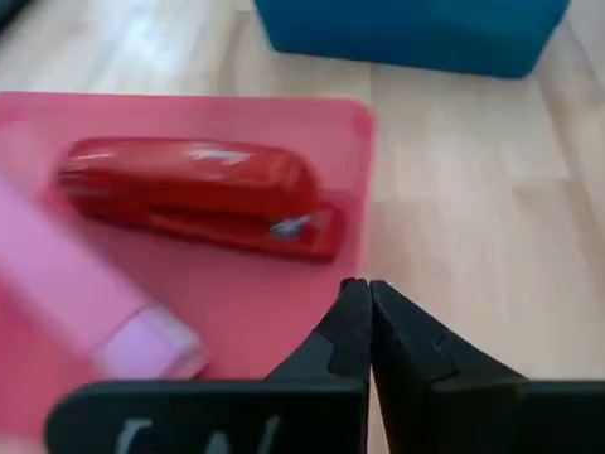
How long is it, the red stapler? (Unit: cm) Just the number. 17.0
